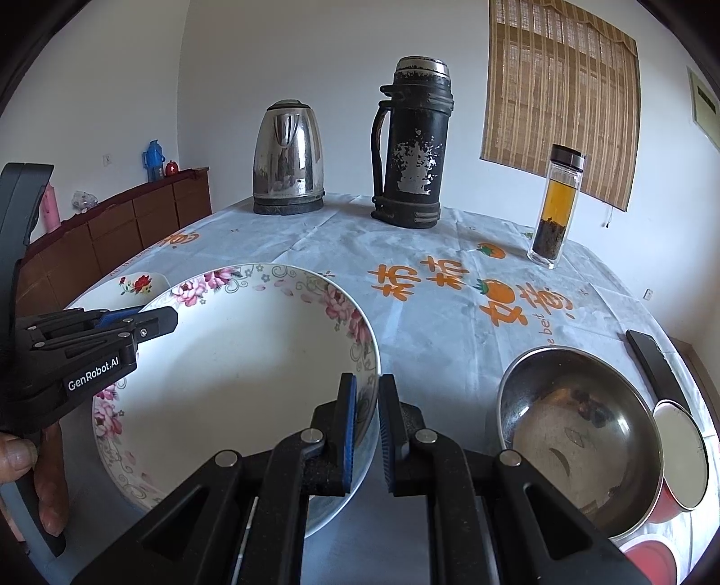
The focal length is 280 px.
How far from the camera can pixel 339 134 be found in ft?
5.133

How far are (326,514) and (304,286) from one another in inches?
5.44

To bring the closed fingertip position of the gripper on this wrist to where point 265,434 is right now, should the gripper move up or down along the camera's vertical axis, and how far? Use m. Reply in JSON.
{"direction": "down", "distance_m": 0.029}

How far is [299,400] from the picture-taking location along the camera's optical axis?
0.143 metres

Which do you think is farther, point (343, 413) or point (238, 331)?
point (238, 331)

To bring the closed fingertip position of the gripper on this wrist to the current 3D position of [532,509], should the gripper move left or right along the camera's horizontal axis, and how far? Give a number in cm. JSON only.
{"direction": "right", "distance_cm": 4.2}

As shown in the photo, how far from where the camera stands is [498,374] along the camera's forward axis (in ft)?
0.679

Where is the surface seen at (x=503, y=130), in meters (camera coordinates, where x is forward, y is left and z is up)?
(1.287, -0.874, 1.116)

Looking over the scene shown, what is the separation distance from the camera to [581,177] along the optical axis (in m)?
0.317

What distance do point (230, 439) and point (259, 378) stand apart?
42mm

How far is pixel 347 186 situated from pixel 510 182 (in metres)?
1.092

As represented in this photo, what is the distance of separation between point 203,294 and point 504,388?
204 millimetres

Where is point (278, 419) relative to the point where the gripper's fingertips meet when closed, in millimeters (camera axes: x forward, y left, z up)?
(5, 46, -22)

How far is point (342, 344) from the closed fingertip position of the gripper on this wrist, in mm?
35

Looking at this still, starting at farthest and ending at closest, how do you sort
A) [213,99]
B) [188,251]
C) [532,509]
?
[213,99] → [188,251] → [532,509]

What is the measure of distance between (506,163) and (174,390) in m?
1.894

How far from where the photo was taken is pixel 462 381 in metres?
0.201

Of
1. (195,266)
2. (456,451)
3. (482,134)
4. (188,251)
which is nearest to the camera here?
(456,451)

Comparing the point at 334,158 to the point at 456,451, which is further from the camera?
the point at 334,158

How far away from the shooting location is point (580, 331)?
259 mm

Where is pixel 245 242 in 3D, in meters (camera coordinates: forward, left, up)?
(0.398, 0.183, 0.105)

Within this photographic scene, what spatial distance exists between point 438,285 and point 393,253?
0.094 metres

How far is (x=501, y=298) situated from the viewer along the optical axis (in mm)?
306

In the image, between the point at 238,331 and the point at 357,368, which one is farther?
the point at 238,331

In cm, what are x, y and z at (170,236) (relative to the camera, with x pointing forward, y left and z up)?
(42.3, 36.8, 14.0)

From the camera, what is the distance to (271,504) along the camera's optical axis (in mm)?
48

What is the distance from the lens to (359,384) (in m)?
0.130
